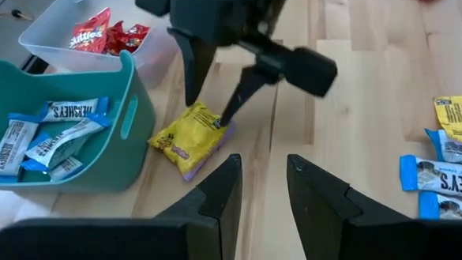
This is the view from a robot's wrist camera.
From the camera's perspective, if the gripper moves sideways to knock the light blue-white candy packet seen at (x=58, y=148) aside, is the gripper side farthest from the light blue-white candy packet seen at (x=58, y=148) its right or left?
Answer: right
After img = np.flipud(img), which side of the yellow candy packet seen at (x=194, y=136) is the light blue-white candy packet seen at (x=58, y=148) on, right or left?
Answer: left
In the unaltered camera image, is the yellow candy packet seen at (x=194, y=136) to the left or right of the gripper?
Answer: left
